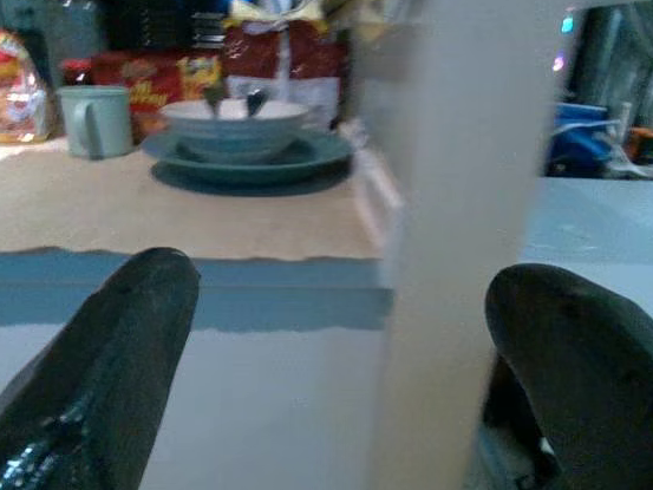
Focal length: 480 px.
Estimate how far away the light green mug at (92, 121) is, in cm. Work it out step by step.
Real size ≈ 7.6 cm
Edges: (65, 124), (130, 118)
Size in the image = sqrt((130 - 65)^2 + (124 - 118)^2) = 65 px
Distance from the camera = focal length * real size / size in the image = 480 * 7.6 / 65 = 56.1 cm
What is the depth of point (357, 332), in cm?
40.6
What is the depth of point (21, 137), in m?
0.654
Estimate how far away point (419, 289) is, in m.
0.378
